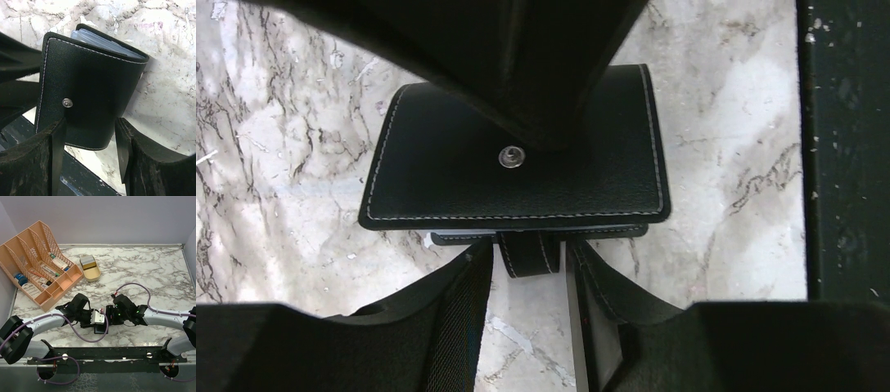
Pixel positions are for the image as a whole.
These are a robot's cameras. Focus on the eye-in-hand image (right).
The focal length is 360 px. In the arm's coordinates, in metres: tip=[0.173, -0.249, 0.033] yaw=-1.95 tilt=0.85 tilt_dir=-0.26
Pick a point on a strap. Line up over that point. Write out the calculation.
Strap: at (528, 253)
Spot straight below the gripper: (528, 244)
Error right in the image ≈ -0.001 m
Error up in the image ≈ -0.005 m
Image right, in the arm's axes = (cos(yaw), sin(yaw)) = (cos(-1.95), sin(-1.95)) = (-0.370, -0.929)
Image up, in the arm's axes = (-sin(yaw), cos(yaw)) = (0.929, -0.370)
Move = error right × image right + error up × image up = -0.001 × (-0.370, -0.929) + (-0.005) × (0.929, -0.370) = (-0.004, 0.003) m
Target = tip + move = (0.173, -0.249) + (-0.004, 0.003) = (0.169, -0.246) m
Distance to move = √((-0.004)² + 0.003²) = 0.005 m
Lined up to begin with (within 0.02 m)? 0.005 < 0.02, so yes
